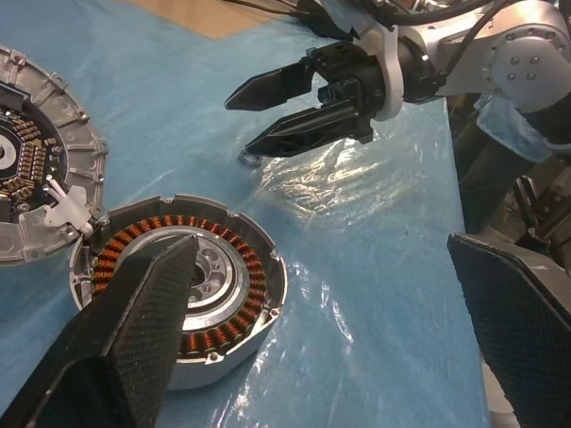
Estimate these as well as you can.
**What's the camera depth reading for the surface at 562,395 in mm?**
62 millimeters

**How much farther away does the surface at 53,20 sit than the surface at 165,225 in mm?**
219 millimeters

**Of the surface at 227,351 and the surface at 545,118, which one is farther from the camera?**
the surface at 545,118

